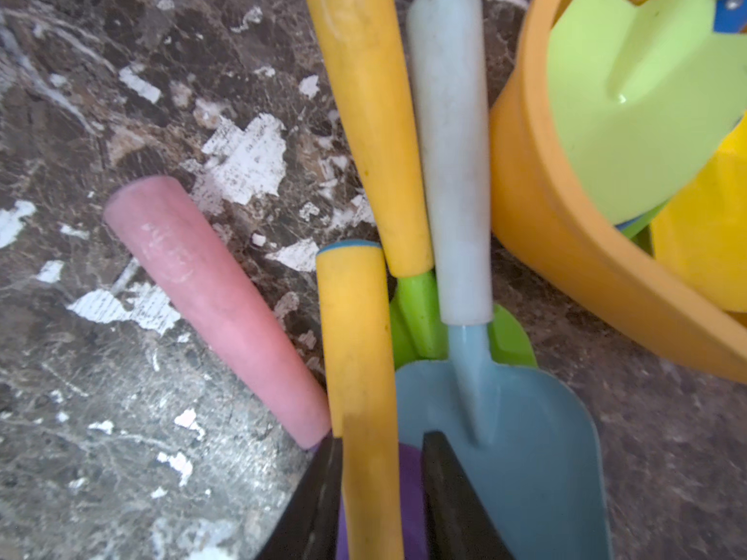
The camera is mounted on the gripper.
(1) Please check if the fingers are aligned to the yellow handle near 353,10 within 5 cm.
Solution: no
(2) Quick check: fingertips to the yellow handle near 353,10, along the approach axis, how far in centimeters? Number only.
Solution: 4.7
